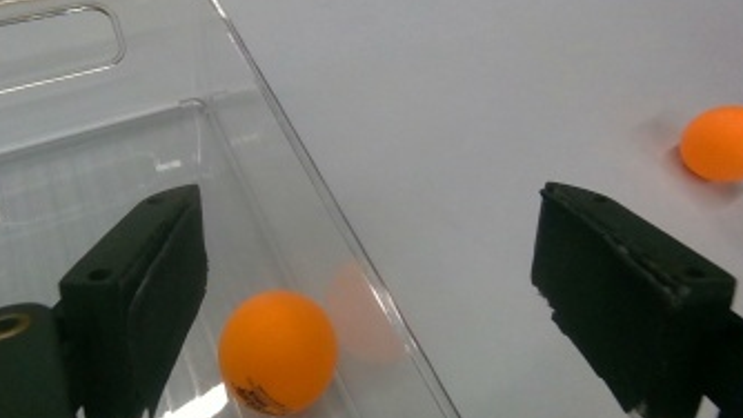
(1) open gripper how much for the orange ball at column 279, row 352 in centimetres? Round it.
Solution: Something like 4 centimeters.
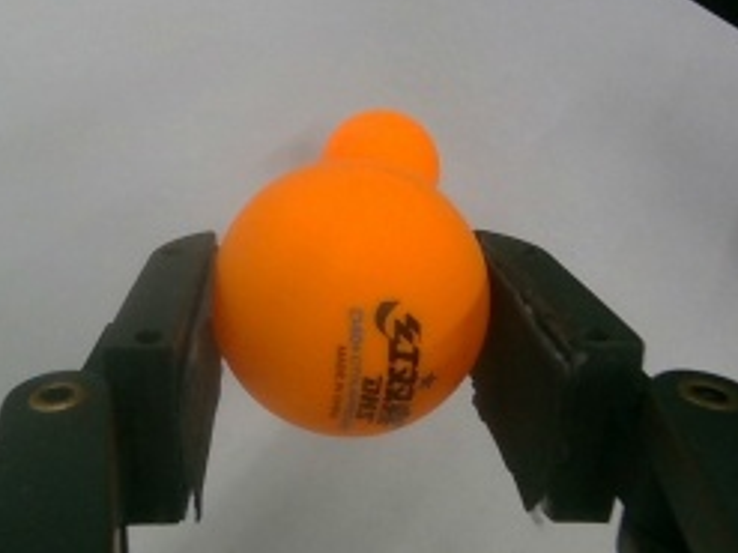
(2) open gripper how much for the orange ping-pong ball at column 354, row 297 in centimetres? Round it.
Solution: Something like 4 centimeters.
